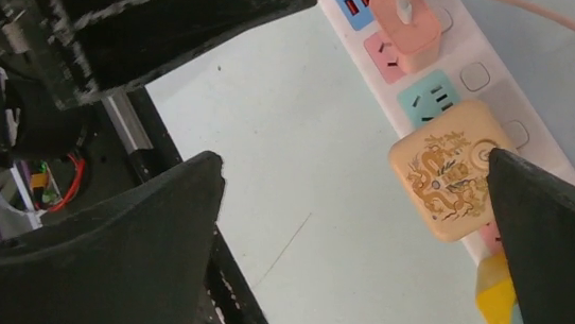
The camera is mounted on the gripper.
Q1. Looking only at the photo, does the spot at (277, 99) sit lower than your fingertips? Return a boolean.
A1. False.

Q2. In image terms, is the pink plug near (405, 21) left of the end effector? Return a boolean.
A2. False

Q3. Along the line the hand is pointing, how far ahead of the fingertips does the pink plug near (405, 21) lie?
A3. 11.2cm.

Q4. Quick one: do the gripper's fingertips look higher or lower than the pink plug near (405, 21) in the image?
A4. Lower.

